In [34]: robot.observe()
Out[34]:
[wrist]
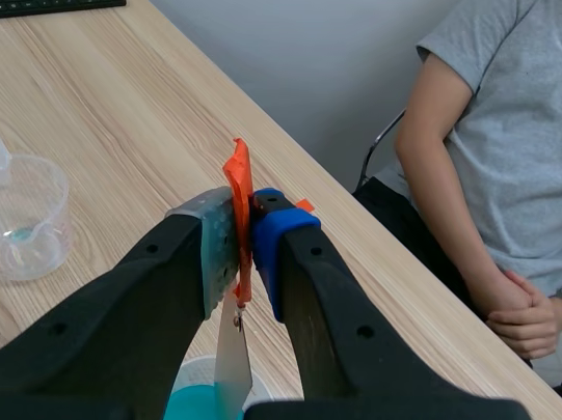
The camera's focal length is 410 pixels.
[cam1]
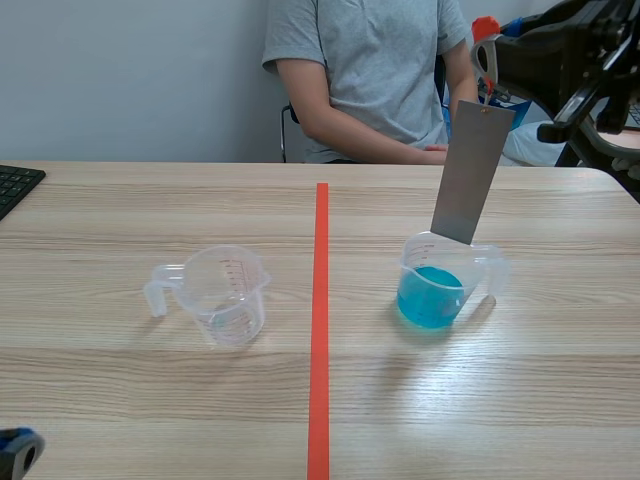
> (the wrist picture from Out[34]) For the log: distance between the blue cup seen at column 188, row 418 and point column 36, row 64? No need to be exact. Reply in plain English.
A straight line from the blue cup seen at column 188, row 418 to point column 36, row 64 would be 50 centimeters long.
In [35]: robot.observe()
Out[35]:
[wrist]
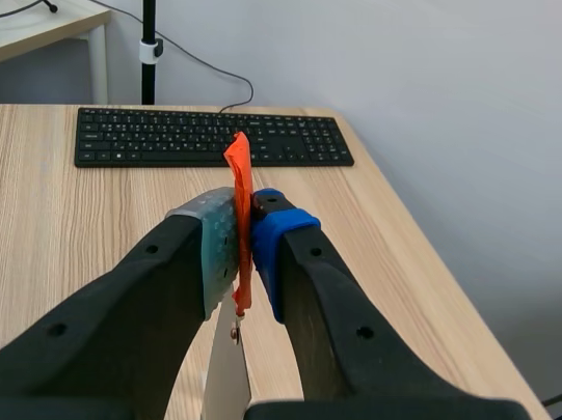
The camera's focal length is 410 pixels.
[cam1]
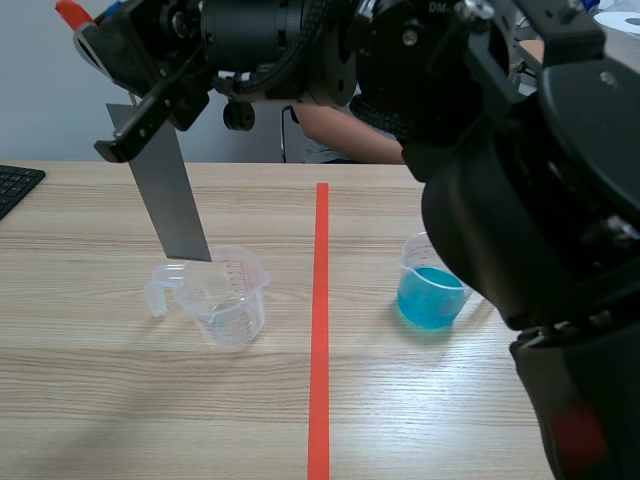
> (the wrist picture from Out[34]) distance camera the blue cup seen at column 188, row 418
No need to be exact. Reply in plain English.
Relative to the camera, the blue cup seen at column 188, row 418 sits at a depth of 33 centimeters.
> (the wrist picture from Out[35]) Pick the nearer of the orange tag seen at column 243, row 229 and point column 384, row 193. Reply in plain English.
Depth-wise, of the orange tag seen at column 243, row 229 and point column 384, row 193, the nearer is the orange tag seen at column 243, row 229.
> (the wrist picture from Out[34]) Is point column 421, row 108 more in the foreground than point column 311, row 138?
Yep.
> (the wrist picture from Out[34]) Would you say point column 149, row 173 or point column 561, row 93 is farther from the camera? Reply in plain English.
Of the two, point column 149, row 173 and point column 561, row 93, the farther is point column 561, row 93.
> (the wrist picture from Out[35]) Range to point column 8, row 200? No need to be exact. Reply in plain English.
From the lens, point column 8, row 200 is about 47 centimeters away.
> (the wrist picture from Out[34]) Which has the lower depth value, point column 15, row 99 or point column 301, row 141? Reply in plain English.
Point column 15, row 99 and point column 301, row 141 differ in depth, and the closer of them is point column 15, row 99.
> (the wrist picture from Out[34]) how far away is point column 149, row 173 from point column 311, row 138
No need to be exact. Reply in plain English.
A string stretched from point column 311, row 138 to point column 149, row 173 would measure 67 centimeters.
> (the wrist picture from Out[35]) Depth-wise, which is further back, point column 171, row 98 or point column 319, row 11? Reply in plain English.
Given point column 171, row 98 and point column 319, row 11, the farther one from the lens is point column 171, row 98.
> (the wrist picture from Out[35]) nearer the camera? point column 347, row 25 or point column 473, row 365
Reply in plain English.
Comparing point column 347, row 25 and point column 473, row 365, the smaller distance from the camera belongs to point column 473, row 365.
